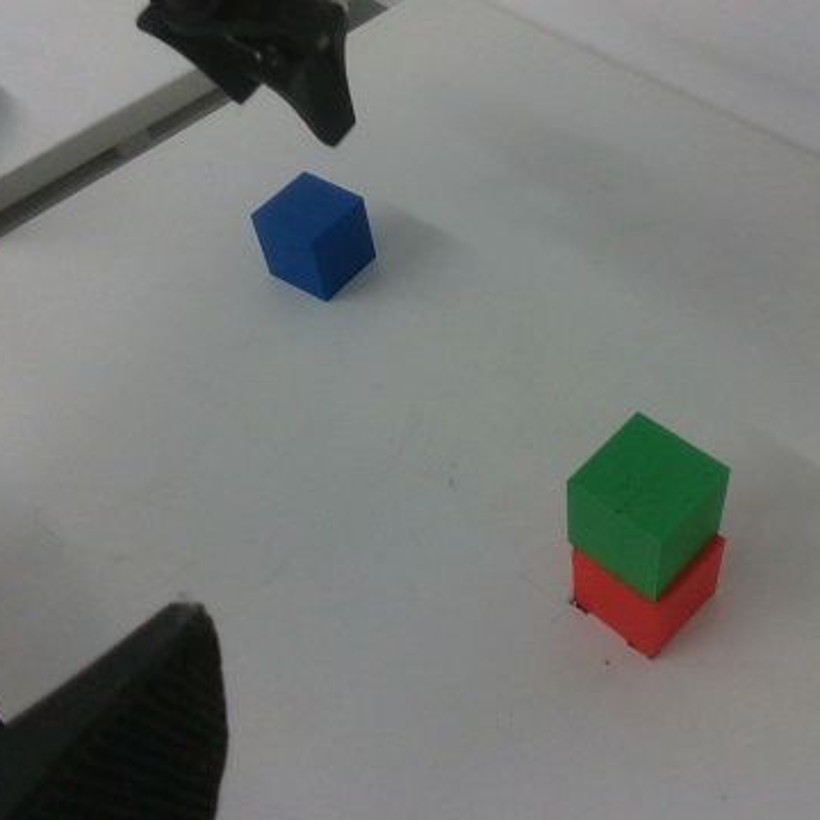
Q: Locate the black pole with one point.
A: Not in frame.
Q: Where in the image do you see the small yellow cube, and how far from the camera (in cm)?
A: Small yellow cube not found.
